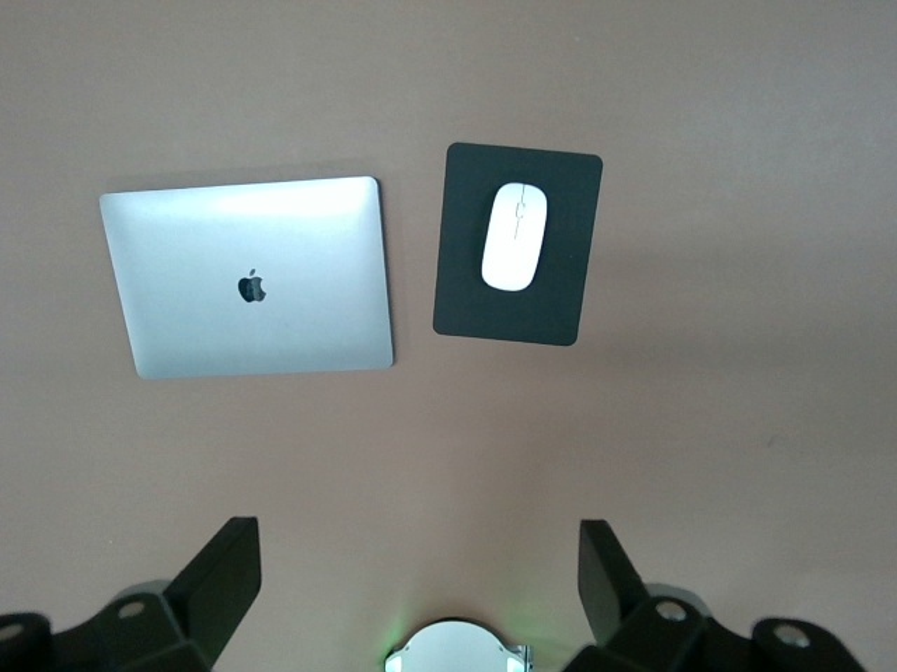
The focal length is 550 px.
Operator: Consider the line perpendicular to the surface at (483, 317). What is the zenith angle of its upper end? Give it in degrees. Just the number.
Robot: 1
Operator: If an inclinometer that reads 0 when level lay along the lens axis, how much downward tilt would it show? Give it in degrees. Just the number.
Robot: 75
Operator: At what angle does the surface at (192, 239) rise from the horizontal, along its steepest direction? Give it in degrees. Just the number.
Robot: 2
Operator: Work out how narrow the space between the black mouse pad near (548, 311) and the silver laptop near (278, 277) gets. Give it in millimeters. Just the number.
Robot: 48
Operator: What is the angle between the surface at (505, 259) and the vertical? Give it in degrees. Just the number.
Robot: 84
